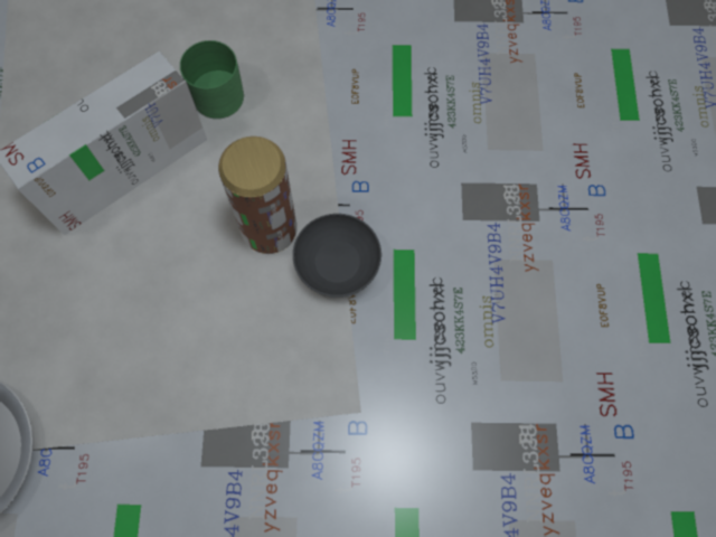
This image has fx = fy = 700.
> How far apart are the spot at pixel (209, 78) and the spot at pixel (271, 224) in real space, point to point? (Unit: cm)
~21 cm.
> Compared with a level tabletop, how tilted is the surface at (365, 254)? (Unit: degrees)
~30°.
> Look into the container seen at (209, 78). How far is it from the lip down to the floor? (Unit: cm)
~5 cm.
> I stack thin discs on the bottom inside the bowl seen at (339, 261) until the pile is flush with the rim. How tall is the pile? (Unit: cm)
~2 cm.
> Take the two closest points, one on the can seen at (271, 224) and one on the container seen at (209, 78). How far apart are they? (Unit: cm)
~10 cm.
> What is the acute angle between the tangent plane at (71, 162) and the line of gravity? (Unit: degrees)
~1°.
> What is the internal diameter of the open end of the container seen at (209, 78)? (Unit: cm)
~5 cm.
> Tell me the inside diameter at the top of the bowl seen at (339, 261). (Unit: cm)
~8 cm.
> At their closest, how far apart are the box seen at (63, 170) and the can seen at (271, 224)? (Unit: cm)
~9 cm.
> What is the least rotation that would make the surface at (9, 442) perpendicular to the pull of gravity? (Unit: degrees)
~0°.
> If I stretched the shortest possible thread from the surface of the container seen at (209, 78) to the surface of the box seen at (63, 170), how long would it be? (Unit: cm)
~1 cm.
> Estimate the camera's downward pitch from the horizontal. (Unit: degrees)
~71°.
